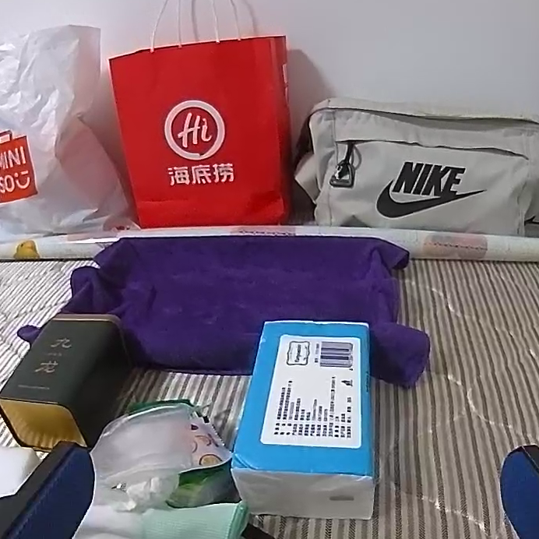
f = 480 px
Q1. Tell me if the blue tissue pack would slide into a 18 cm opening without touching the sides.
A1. Yes.

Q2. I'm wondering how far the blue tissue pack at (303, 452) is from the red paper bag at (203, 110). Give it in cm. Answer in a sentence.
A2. That's roughly 48.3 cm.

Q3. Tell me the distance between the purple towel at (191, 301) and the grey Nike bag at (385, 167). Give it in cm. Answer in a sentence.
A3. The distance is about 29.8 cm.

